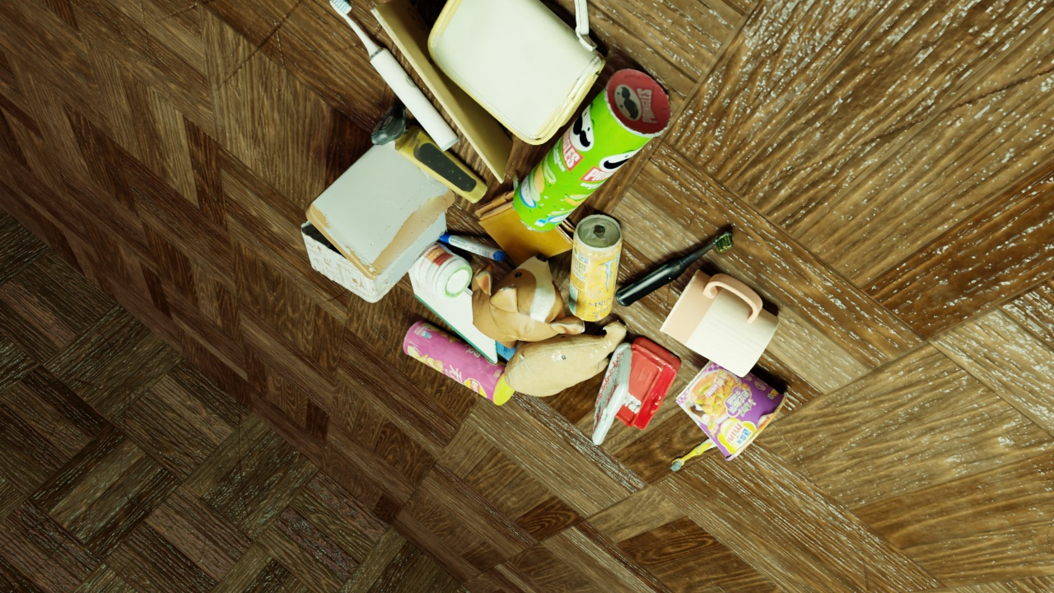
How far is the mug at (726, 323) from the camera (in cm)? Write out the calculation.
Edges: (681, 293), (767, 345)
Real span across the line of sight ≈ 11.2 cm
Span in the image = √((767 - 681)² + (345 - 293)²) = 100 px
Focal length ≈ 760 px
Depth = focal length · real span / span in the image = 760 · 11.2 / 100 = 85.1 cm
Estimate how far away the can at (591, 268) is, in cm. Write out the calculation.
Edges: (599, 213), (588, 321)
Real span across the line of sight ≈ 13.5 cm
Span in the image = √((599 - 588)² + (321 - 213)²) = 109 px
Depth = focal length · real span / span in the image = 760 · 13.5 / 109 = 94.1 cm
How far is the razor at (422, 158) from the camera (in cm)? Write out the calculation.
Edges: (383, 116), (476, 202)
Real span across the line of sight ≈ 16.6 cm
Span in the image = √((476 - 383)² + (202 - 116)²) = 127 px
Depth = focal length · real span / span in the image = 760 · 16.6 / 127 = 99.3 cm
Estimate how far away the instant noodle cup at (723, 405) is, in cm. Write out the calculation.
Edges: (763, 380), (699, 452)
Real span across the line of sight ≈ 11.9 cm
Span in the image = √((763 - 699)² + (452 - 380)²) = 96 px
Depth = focal length · real span / span in the image = 760 · 11.9 / 96 = 94.2 cm
